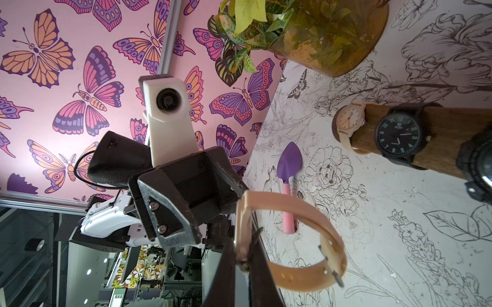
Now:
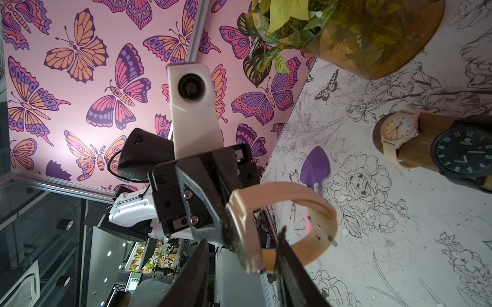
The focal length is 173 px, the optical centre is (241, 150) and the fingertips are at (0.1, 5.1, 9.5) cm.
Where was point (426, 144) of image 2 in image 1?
[371, 131]
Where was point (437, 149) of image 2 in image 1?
[378, 135]
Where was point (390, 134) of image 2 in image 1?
[344, 124]
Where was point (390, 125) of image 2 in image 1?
[343, 117]
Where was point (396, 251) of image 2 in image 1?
[358, 232]
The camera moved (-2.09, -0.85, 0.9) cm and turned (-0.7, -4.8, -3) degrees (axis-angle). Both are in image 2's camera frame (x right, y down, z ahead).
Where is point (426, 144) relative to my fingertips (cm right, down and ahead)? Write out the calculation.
Match in image 1: (371, 131)
Lens distortion: small
Corrected for the turn = (371, 131) rotated by (0.7, 4.8, 3) degrees = (396, 135)
Shift in x = 396 − 426 = -30 px
Pixels from centre = 396 − 241 = 155 px
Depth = (focal length × move right − pixels from centre × move ahead) ÷ shift = (173 × (-2.09) − 155 × 0.9) ÷ (-30) = (-361.57 − 139.5) ÷ (-30) = -501.07 ÷ (-30) = 16.7 cm
Right of the camera = (x − centre x) × depth ÷ focal length = (426 − 241) × 16.7 ÷ 173 = 17.9 cm
Down from the camera = (y − centre y) × depth ÷ focal length = (144 − 150) × 16.7 ÷ 173 = -0.6 cm
Offset = (right, down, depth) − fingertips = (17.9, -0.6, 16.7) − (0.1, 5.1, 9.5) = (17.8, -5.7, 7.2) cm
Would closing now pinch that exact spot? no
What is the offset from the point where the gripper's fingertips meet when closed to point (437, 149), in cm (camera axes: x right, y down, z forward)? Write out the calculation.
Match in image 1: (378, 135)
Lens distortion: small
Corrected for the turn = (378, 135) rotated by (0.7, 4.8, 3) degrees = (404, 140)
Shift in x = 404 − 437 = -33 px
Pixels from centre = 404 − 241 = 163 px
Depth = (focal length × move right − pixels from centre × move ahead) ÷ shift = (173 × (-2.09) − 163 × 0.9) ÷ (-33) = (-361.57 − 146.7) ÷ (-33) = -508.27 ÷ (-33) = 15.4 cm
Right of the camera = (x − centre x) × depth ÷ focal length = (437 − 241) × 15.4 ÷ 173 = 17.4 cm
Down from the camera = (y − centre y) × depth ÷ focal length = (149 − 150) × 15.4 ÷ 173 = -0.1 cm
Offset = (right, down, depth) − fingertips = (17.4, -0.1, 15.4) − (0.1, 5.1, 9.5) = (17.3, -5.2, 5.9) cm
Would closing now pinch that exact spot? no
